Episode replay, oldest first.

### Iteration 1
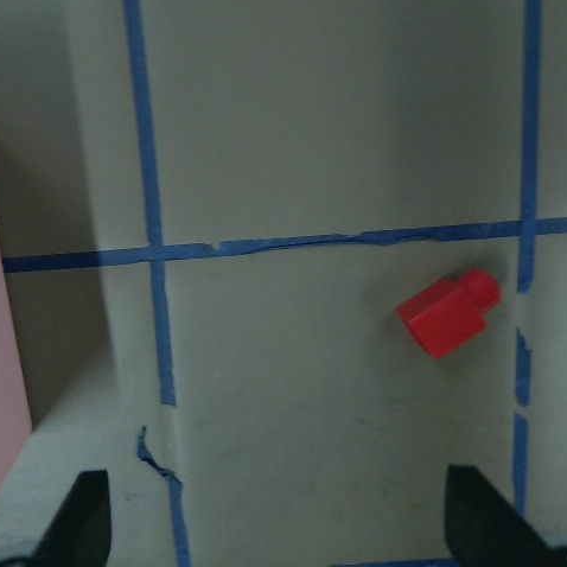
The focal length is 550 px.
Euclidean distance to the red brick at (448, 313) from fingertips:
20.7cm.

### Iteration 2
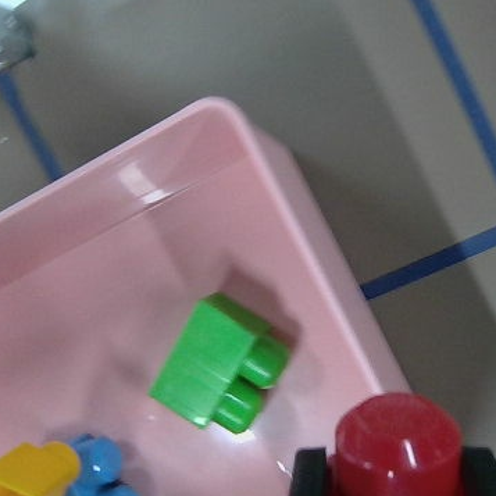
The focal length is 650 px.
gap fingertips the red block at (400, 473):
3.4cm.
